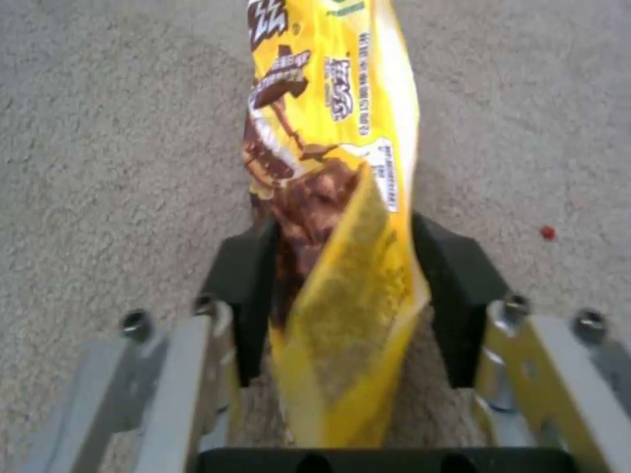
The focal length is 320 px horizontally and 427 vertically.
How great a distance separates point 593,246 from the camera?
0.513 ft

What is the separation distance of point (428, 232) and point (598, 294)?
10.2 centimetres

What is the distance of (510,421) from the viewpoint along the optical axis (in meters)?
0.08

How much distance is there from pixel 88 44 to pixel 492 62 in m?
0.24

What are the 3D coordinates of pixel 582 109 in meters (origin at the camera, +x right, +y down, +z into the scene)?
(0.155, -0.056, 0.186)

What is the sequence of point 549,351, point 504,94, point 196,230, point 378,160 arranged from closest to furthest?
point 549,351
point 378,160
point 196,230
point 504,94

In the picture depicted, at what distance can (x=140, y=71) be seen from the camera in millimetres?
182

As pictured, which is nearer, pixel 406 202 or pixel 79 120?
pixel 406 202

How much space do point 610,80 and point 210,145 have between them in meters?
0.24

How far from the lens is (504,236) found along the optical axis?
158 mm

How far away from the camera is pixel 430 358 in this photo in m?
0.14

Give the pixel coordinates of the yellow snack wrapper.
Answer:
(328,197)

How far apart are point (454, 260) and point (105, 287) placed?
13.7 centimetres

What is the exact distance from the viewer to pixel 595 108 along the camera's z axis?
0.615 ft

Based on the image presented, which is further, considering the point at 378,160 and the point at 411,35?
the point at 411,35

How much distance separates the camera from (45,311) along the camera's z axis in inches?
5.18

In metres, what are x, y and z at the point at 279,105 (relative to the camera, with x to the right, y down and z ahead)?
(-0.014, -0.038, 0.126)

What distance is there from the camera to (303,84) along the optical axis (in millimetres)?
126
